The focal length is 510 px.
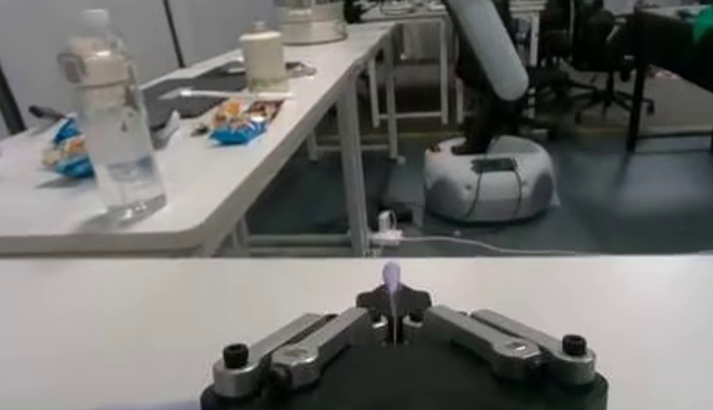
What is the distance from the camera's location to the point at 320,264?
18.75 inches

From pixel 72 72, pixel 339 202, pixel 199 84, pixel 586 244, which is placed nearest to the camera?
pixel 72 72

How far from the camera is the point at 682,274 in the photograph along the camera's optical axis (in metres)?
0.397

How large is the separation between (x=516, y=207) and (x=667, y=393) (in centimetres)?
186.8

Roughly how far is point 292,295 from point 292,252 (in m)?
1.663

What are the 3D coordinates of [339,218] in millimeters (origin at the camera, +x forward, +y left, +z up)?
(2350, 71, -61)

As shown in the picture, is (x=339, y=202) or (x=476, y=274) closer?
(x=476, y=274)

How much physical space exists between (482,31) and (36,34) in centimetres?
147.0

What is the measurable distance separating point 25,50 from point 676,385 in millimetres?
1895

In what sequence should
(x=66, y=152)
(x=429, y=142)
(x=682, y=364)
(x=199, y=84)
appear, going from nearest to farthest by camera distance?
(x=682, y=364)
(x=66, y=152)
(x=199, y=84)
(x=429, y=142)

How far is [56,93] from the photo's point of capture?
1768 millimetres

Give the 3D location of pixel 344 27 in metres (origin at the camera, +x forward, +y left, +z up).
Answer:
(2.082, 0.044, 0.717)

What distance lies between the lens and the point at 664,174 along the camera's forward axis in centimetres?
257.1

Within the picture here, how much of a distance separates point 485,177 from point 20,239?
1.725 metres

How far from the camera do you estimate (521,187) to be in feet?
6.793

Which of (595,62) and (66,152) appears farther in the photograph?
(595,62)

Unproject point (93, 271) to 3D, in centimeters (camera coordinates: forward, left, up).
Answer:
(50.9, 24.9, -6.3)

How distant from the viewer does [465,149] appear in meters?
2.298

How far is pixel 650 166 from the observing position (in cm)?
268.2

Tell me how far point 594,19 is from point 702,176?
136.5 centimetres

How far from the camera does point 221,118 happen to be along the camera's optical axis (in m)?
0.962

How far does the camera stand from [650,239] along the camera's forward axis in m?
1.975

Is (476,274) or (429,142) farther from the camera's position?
(429,142)
